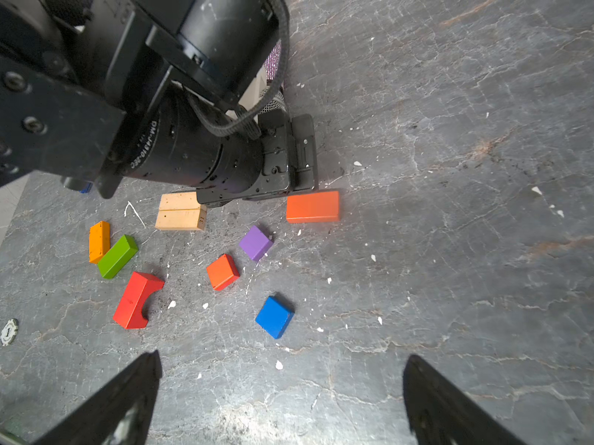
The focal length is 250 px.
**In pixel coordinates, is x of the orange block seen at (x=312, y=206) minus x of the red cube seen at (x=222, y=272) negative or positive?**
positive

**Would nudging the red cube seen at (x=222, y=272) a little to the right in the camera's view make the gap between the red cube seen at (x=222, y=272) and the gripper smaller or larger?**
smaller

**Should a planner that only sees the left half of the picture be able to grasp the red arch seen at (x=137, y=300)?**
yes

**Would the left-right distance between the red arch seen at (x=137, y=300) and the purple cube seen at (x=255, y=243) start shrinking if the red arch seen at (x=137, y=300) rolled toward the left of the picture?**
no

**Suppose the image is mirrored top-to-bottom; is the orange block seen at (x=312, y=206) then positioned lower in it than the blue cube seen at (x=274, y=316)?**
yes

